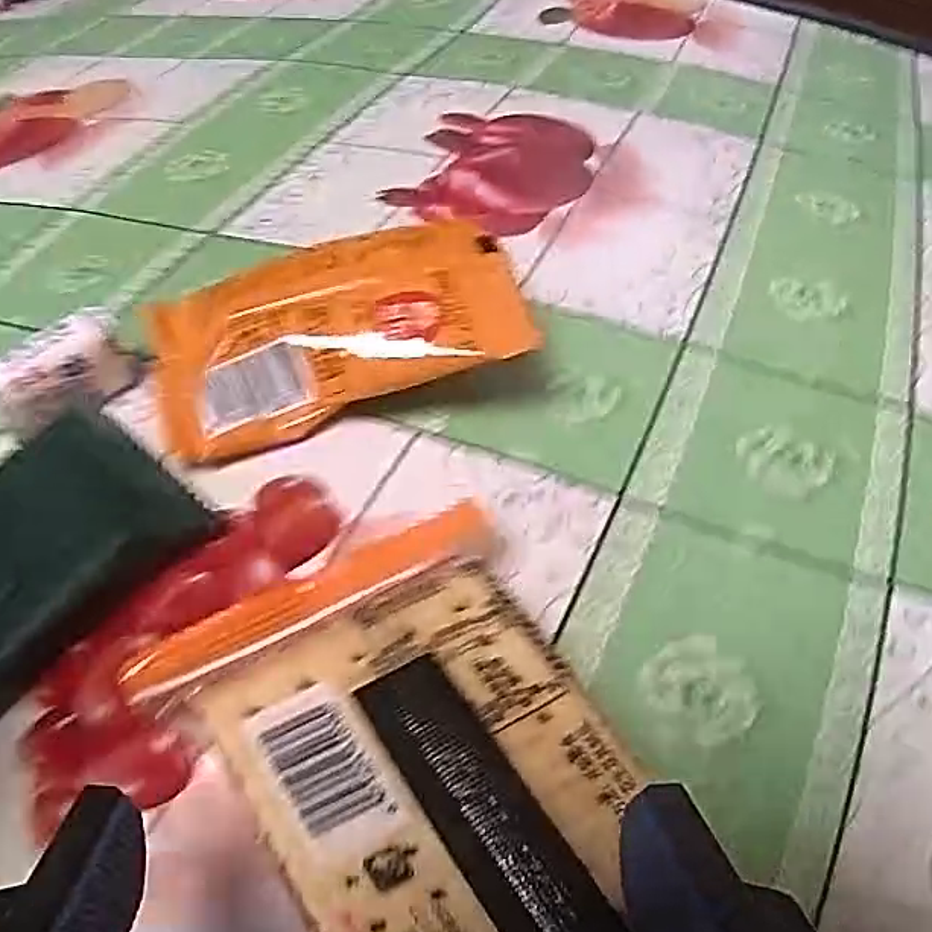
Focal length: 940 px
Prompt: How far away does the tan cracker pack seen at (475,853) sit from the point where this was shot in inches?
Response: 4.9

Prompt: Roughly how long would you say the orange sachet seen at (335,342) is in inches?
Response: 3.5

